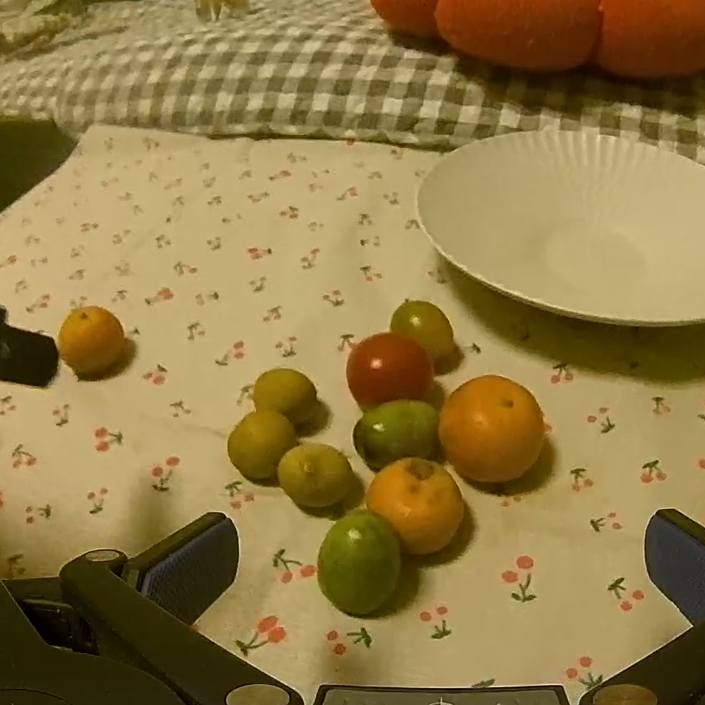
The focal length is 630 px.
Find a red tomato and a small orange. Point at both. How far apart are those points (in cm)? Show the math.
Red tomato: at (389, 367), depth ≈ 26.1 cm
Small orange: at (491, 424), depth ≈ 23.2 cm
Gap in the image plane ≈ 4.6 cm
Depth gap = 26.1 - 23.2 = 2.9 cm
Distance = √(gap in the image plane² + depth gap²) = √(4.6² + 2.9²) = 5.4 cm
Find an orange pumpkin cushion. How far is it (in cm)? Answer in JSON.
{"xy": [626, 11], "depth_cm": 40.5}
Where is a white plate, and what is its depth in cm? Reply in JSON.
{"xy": [575, 223], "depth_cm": 38.7}
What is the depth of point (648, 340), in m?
0.311
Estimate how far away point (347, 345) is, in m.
0.309
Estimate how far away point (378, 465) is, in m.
0.245
